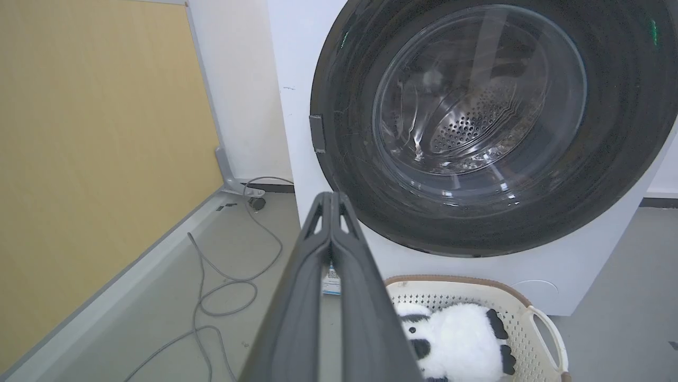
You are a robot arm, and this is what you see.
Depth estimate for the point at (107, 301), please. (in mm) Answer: 715 mm
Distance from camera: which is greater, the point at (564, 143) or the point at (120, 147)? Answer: The point at (120, 147)
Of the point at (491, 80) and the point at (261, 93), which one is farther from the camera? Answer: The point at (261, 93)
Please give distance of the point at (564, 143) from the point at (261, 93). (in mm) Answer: 938 mm
